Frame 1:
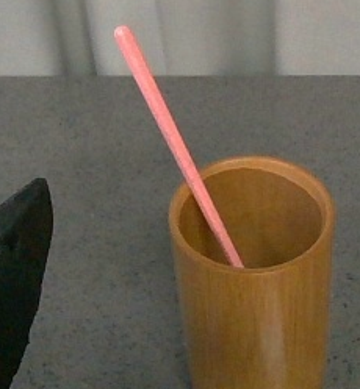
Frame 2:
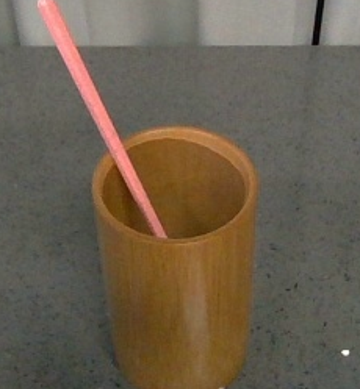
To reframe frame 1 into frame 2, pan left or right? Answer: Right.
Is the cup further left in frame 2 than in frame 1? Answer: Yes.
